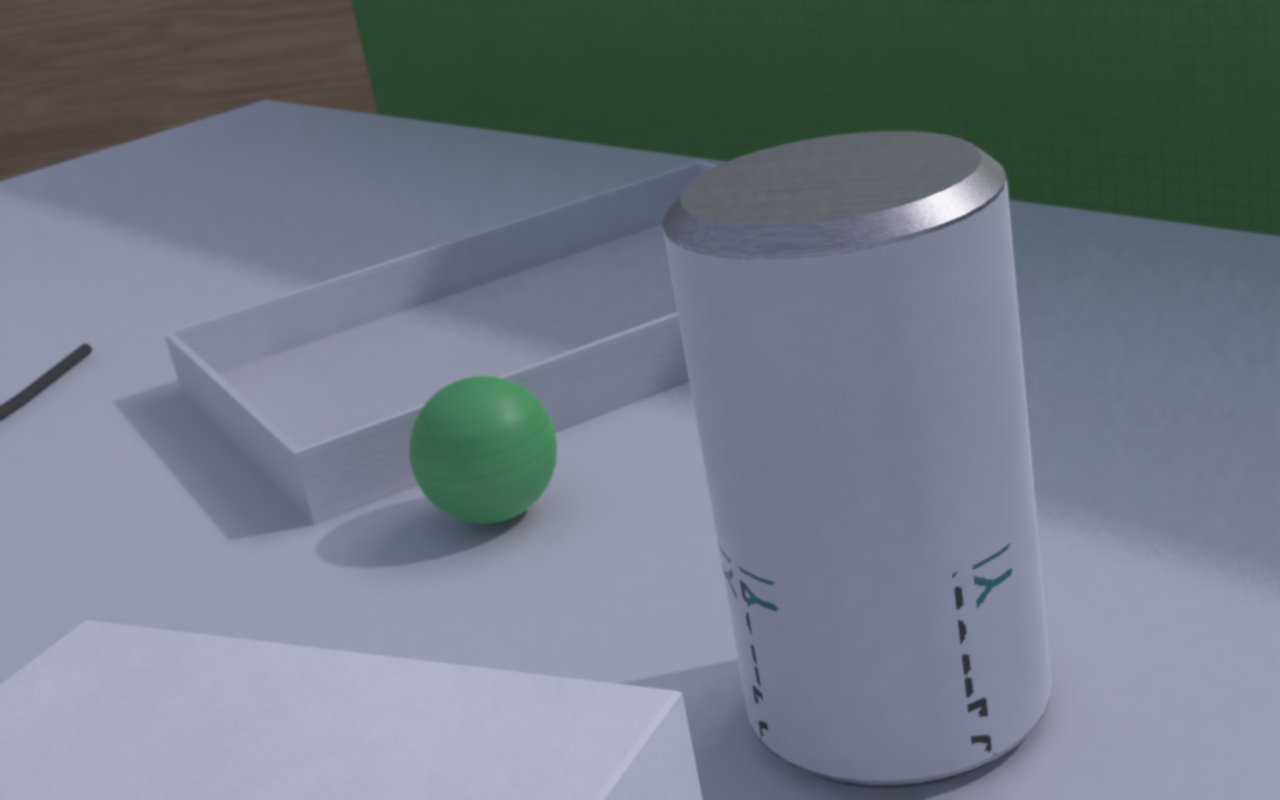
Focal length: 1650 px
The ball at (483,449) is it farther from camera than the can at (867,450)? Write 1 for yes and 0 for no.
1
The tray at (441,339) is it farther from camera than pixel (867,93)? Write 1 for yes and 0 for no.
0
Pixel (315,427) is it farther from camera than pixel (821,432)? Write 1 for yes and 0 for no.
1
Pixel (850,321) is it farther from camera than pixel (605,402)? Write 1 for yes and 0 for no.
0
Pixel (3,664) is it farther from camera than pixel (19,744)? Write 1 for yes and 0 for no.
1
